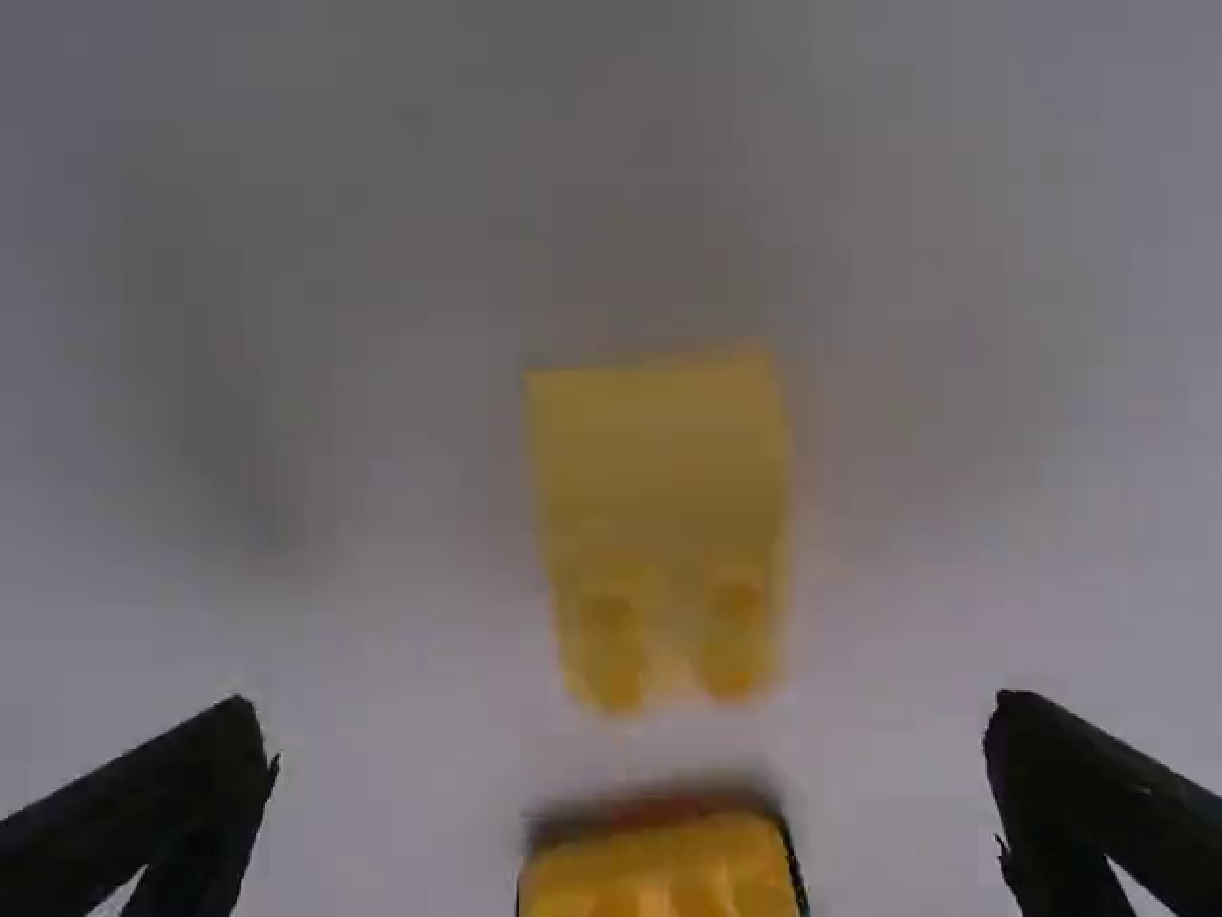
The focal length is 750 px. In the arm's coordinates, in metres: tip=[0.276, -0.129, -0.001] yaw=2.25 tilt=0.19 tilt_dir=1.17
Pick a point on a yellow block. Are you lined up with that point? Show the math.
Yellow block: pixel (659, 516)
Going straight down, the gripper lands at: (612, 569)
Error right in the image ~ 0.007 m
Error up in the image ~ 0.016 m
Image right, in the arm's axes = (cos(yaw), sin(yaw)) = (cos(2.25), sin(2.25)) = (-0.628, 0.778)
Image up, in the arm's axes = (-sin(yaw), cos(yaw)) = (-0.778, -0.628)
Move = error right * image right + error up * image up = 0.007 * (-0.628, 0.778) + 0.016 * (-0.778, -0.628) = (-0.017, -0.005) m
Target = tip + move = (0.276, -0.129) + (-0.017, -0.005) = (0.259, -0.134) m
Distance to move = sqrt((-0.017)**2 + (-0.005)**2) = 0.018 m
Lined up (within 0.02 m)? 0.018 < 0.02, so yes
